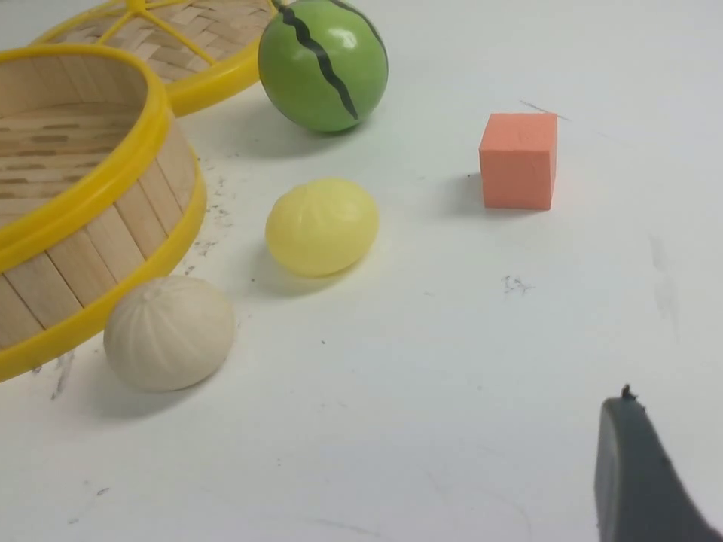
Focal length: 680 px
I'd like to know the width of the yellow bun. Tell me briefly. -> Somewhere near 0.053 metres.
Measure the width of the orange cube from the image. Tell me briefly. -> Just about 0.035 metres.
What's the distance between the yellow bun at (324, 217) and the steamer basket at (19, 247)? Tell me briefly. -> It comes to 0.123 metres.
Okay, the green watermelon ball versus the yellow bun: which one's closer to the camera? Tell me briefly. -> The yellow bun is in front.
